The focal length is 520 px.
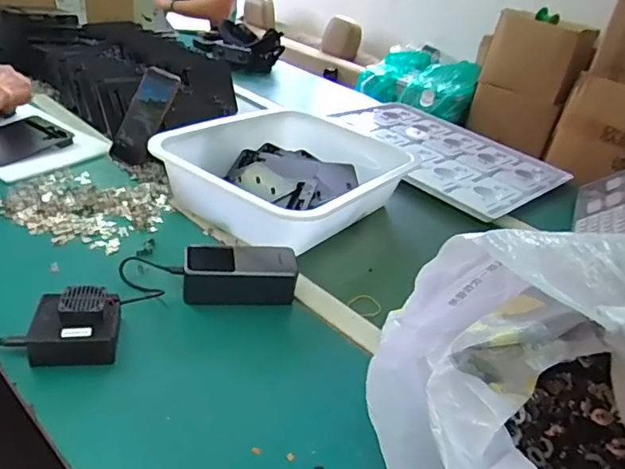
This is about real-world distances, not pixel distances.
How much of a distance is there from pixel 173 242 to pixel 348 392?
12.81 inches

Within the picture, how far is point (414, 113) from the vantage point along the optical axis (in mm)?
1350

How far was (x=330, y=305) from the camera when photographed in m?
0.643

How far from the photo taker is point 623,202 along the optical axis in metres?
0.897

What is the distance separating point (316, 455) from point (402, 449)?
0.077m

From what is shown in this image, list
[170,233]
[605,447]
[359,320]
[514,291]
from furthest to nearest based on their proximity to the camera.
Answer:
[170,233] > [359,320] > [605,447] > [514,291]

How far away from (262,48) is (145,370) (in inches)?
50.82

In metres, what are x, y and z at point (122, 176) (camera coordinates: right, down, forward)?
(-0.300, -0.091, 0.829)

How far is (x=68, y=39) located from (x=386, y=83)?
1.637 metres

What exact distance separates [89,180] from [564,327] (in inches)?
27.44

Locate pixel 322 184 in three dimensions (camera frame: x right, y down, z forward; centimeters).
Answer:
(1.6, -8.0, 84.9)

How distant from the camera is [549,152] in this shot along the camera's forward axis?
232.7 cm

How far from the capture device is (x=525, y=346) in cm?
38.4

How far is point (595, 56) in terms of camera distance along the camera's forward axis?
6.980 ft

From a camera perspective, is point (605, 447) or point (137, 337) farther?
point (137, 337)

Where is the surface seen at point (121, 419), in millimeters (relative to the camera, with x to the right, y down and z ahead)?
(-170, 165, 467)

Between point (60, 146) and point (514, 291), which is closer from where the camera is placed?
point (514, 291)

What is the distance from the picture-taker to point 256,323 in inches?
23.74

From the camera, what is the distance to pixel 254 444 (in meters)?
0.462

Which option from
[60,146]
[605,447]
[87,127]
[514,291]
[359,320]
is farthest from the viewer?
[87,127]

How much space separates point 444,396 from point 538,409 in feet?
0.580

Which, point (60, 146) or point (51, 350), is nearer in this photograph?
point (51, 350)

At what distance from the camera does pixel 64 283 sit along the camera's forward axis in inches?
23.79
